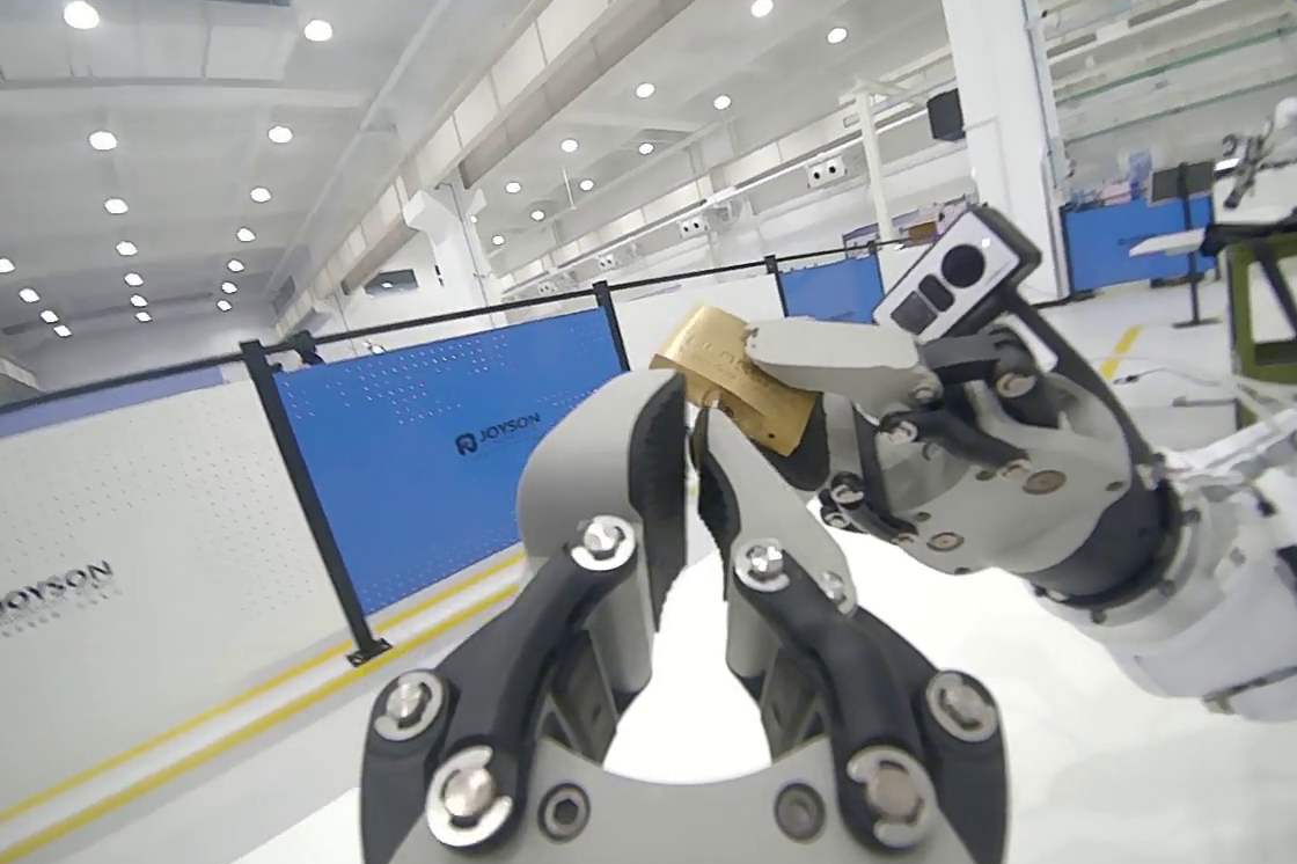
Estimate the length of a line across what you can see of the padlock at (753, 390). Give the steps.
Physical size ~ 4.5 cm
Edge pixels: (678, 328), (804, 432)
Size in pixels = sqrt((804 - 678)**2 + (432 - 328)**2) = 163 px
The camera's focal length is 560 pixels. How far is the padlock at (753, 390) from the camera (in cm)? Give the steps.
Distance = focal length * physical size / size in pixels = 560 * 4.5 / 163 = 15.5 cm
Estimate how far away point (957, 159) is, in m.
5.586
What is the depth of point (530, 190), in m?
7.031
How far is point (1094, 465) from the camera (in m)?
0.157
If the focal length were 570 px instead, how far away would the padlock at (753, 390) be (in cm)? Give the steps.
Distance = focal length * physical size / size in pixels = 570 * 4.5 / 163 = 15.7 cm
